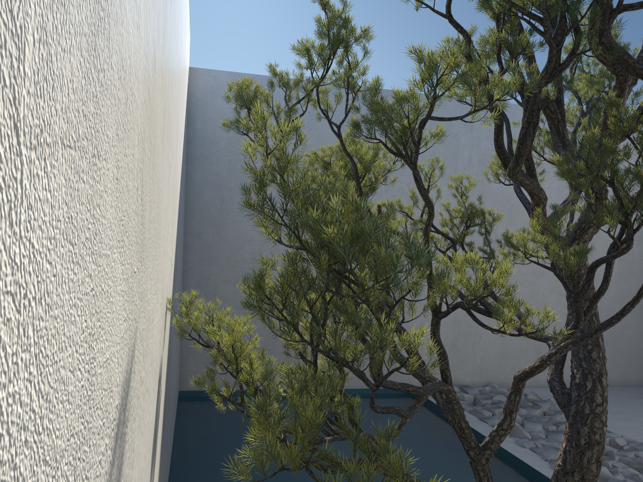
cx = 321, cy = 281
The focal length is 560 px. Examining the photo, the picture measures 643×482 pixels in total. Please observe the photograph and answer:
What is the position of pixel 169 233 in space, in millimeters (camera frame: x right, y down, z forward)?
(-612, -192, 2242)

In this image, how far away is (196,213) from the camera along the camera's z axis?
4.74 meters

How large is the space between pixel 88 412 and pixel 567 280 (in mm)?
2185

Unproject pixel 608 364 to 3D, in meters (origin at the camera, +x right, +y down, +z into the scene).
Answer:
(2.97, 0.87, 5.75)

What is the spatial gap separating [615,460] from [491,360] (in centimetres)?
195

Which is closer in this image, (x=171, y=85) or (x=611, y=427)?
(x=171, y=85)

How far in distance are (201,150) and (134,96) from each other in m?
3.97

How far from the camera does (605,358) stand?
7.52 ft

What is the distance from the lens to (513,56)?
1.88m

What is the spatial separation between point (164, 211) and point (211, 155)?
10.1 feet

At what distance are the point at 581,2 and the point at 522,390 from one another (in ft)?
4.35

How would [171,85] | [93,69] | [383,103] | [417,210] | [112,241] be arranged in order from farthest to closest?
[417,210]
[171,85]
[383,103]
[112,241]
[93,69]

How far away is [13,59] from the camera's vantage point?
32 centimetres

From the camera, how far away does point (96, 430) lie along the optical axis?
0.64 metres

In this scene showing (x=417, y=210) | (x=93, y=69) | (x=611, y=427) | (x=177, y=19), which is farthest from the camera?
(x=417, y=210)

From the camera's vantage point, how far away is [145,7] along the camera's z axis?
103 cm

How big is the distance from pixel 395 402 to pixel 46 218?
15.5 ft

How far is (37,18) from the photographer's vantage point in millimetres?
360

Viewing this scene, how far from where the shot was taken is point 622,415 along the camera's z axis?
4628 mm

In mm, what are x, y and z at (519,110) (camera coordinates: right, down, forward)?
(1907, -1642, 5347)

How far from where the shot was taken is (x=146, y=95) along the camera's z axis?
1098 mm

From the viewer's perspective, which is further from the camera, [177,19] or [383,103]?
[177,19]

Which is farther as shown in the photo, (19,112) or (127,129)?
(127,129)
